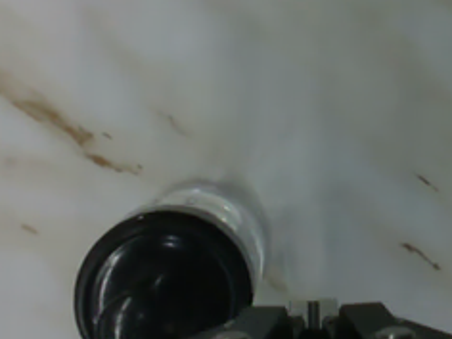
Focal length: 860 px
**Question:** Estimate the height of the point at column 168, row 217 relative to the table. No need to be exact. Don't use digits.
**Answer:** ten centimetres

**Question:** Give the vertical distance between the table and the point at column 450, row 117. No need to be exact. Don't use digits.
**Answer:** zero centimetres

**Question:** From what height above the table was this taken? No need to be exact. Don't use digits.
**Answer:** forty-two centimetres

